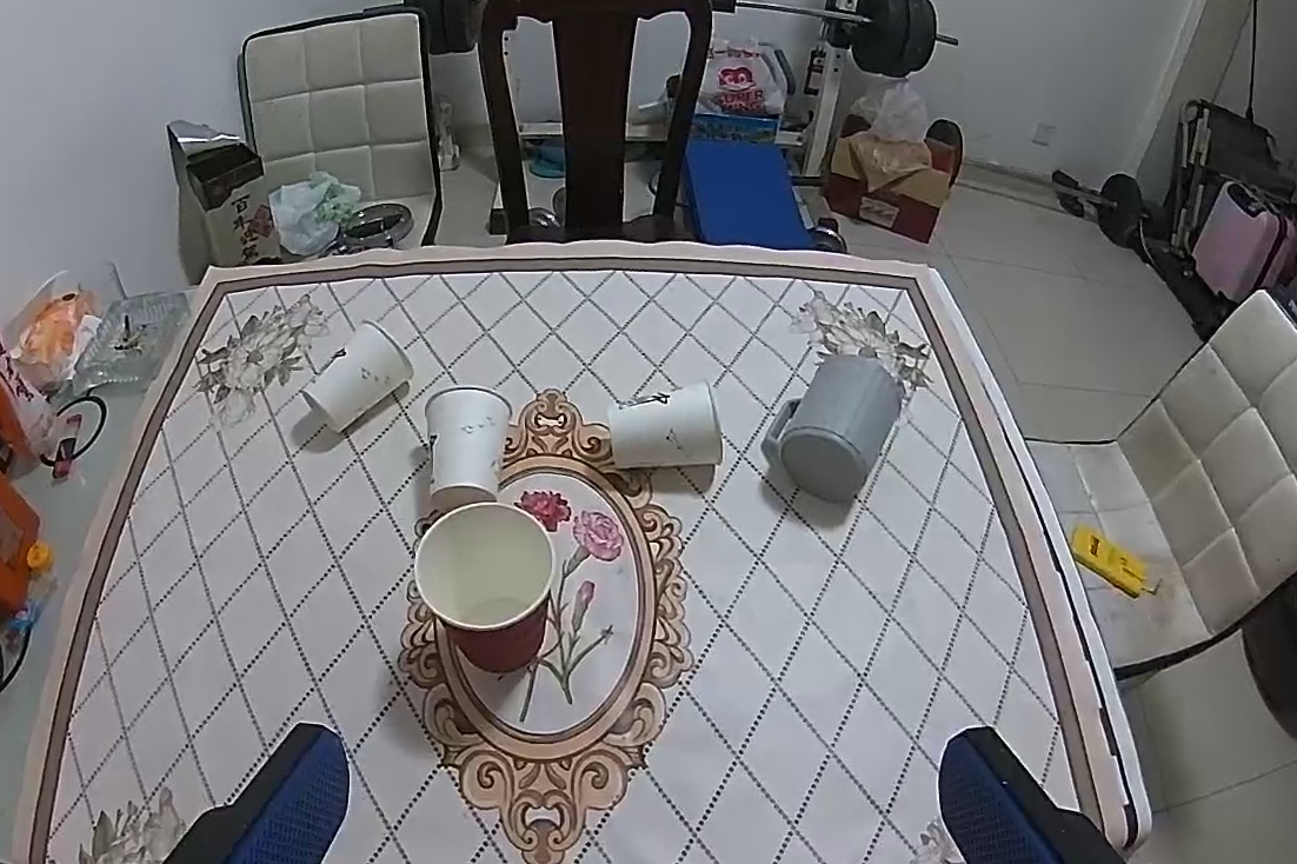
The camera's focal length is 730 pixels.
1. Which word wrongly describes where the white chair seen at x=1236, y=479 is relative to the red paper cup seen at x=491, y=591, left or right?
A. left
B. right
A
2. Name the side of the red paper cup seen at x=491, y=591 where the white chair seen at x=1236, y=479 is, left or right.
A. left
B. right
B
